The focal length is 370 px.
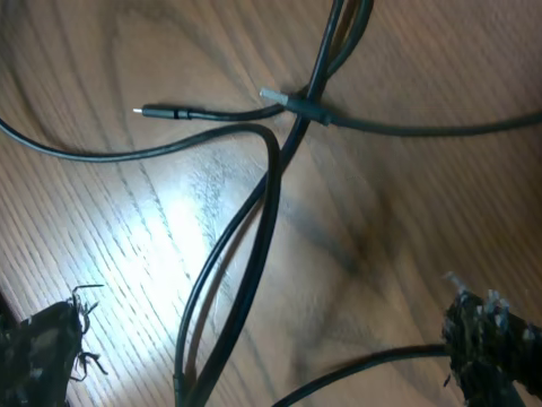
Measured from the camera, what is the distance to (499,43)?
170 mm

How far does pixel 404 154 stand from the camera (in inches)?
7.09

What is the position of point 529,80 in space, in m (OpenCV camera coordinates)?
(0.116, -0.055, 0.170)

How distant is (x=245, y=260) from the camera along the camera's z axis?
7.71 inches

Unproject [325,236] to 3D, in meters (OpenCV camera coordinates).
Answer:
(0.028, 0.017, 0.188)

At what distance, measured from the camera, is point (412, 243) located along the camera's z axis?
0.598 feet

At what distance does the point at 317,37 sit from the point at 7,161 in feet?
0.640

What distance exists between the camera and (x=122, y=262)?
20.7 centimetres

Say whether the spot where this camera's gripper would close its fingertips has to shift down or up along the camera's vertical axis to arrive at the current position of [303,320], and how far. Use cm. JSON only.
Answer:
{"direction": "down", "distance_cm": 2.7}

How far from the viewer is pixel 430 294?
0.598 ft

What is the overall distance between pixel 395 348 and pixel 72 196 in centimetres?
19.6

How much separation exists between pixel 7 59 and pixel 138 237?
5.30 inches

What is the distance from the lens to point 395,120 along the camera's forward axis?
18.0 cm

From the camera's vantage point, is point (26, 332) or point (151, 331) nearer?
point (26, 332)

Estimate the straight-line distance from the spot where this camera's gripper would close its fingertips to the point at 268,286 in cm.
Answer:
10.0

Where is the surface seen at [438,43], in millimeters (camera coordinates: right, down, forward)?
(78, -75, 174)

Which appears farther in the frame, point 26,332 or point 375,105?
point 375,105

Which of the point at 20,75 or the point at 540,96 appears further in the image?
the point at 20,75

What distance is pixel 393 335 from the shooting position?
0.612ft

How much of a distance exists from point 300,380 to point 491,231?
12.1 centimetres

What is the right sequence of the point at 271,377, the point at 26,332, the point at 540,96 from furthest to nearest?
the point at 271,377, the point at 540,96, the point at 26,332

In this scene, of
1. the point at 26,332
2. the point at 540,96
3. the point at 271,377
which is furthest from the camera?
the point at 271,377

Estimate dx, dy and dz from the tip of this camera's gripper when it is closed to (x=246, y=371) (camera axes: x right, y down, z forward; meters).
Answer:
(-0.008, 0.057, 0.105)

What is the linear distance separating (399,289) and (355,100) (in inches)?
3.79

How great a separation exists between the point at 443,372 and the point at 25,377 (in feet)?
0.596

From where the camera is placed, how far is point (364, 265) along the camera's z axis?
186 mm

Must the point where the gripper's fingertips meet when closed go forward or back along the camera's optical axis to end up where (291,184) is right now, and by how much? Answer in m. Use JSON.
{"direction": "forward", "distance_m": 0.094}
